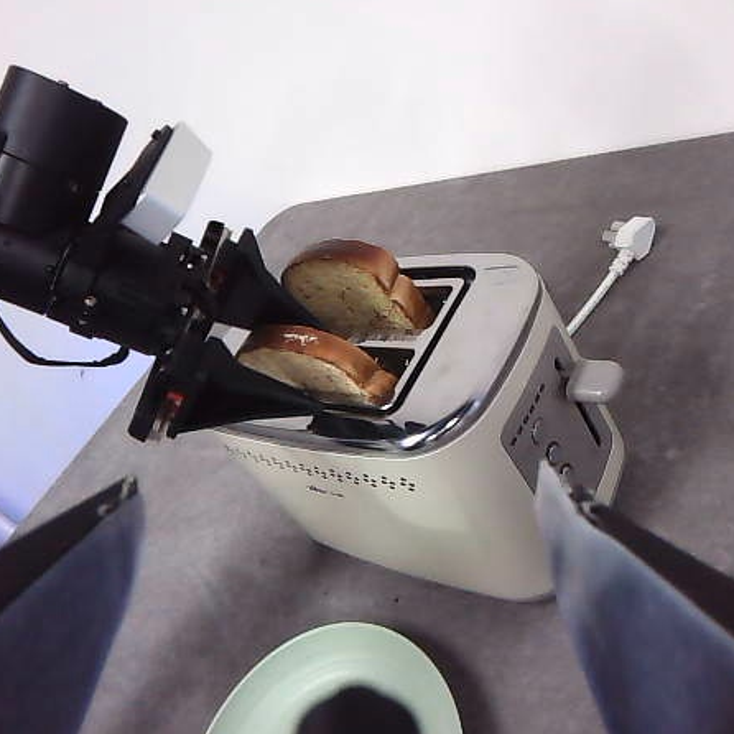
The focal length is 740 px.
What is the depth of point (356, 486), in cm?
44.8
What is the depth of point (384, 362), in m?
0.46
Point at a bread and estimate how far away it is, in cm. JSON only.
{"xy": [301, 356], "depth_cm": 42.0}
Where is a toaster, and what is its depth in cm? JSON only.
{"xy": [418, 486], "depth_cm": 41.0}
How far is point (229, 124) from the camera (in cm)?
109.1
